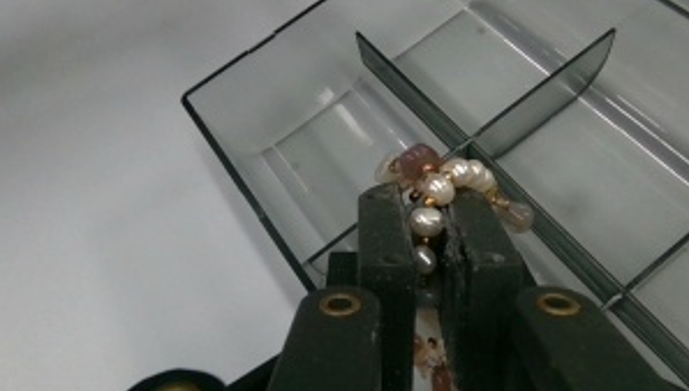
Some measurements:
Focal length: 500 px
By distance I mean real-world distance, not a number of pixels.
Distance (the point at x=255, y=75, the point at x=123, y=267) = 3.5in
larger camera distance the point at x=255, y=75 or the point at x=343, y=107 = the point at x=343, y=107
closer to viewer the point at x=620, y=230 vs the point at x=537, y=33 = the point at x=620, y=230
